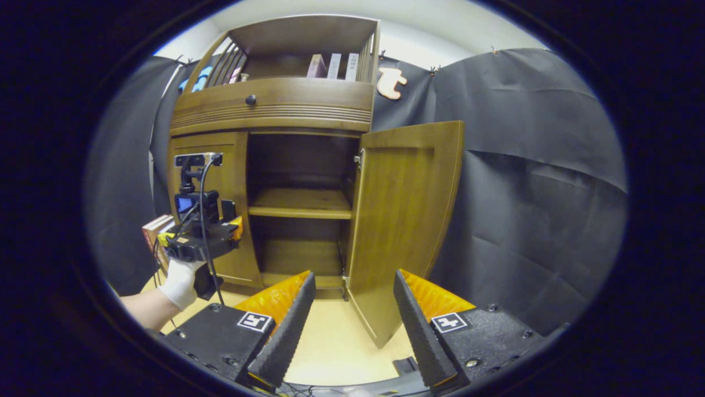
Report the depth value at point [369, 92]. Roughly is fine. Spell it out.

thirty-seven centimetres

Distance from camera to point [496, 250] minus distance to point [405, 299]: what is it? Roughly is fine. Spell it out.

forty-eight centimetres

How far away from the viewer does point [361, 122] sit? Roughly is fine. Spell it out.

thirty-eight centimetres

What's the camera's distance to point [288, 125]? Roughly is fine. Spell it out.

thirty-six centimetres

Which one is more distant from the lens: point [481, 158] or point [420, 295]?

point [481, 158]

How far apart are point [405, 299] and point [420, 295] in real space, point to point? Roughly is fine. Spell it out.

one centimetre

